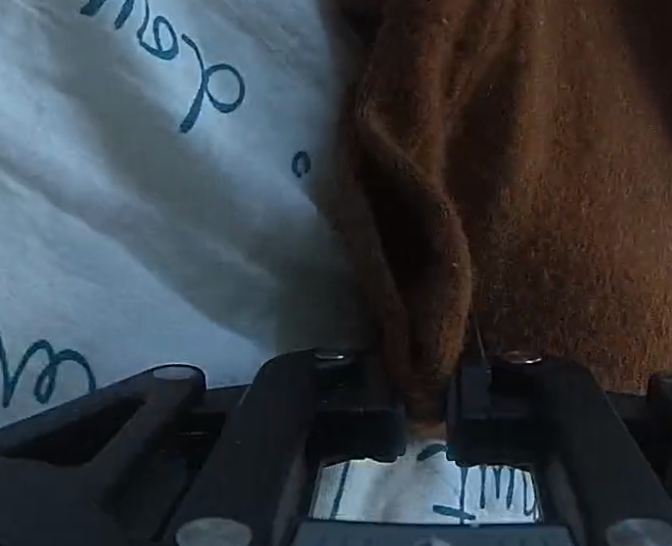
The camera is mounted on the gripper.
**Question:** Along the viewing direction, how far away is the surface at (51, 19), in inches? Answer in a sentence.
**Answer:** The surface at (51, 19) appears at a camera distance of 4.6 inches.

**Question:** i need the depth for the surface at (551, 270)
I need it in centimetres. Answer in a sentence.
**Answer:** The distance between the lens and the surface at (551, 270) is 16.1 centimetres.

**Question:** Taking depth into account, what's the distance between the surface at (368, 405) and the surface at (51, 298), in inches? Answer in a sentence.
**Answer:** The 3D distance between the surface at (368, 405) and the surface at (51, 298) comes to 2.1 inches.

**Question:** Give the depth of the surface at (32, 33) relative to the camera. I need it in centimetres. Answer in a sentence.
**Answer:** Seen from the camera, the surface at (32, 33) lies at a depth of 11.5 centimetres.

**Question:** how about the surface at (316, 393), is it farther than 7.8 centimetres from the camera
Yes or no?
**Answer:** yes

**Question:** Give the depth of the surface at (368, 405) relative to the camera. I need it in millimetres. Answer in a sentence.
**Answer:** From the lens, the surface at (368, 405) is about 99 millimetres away.

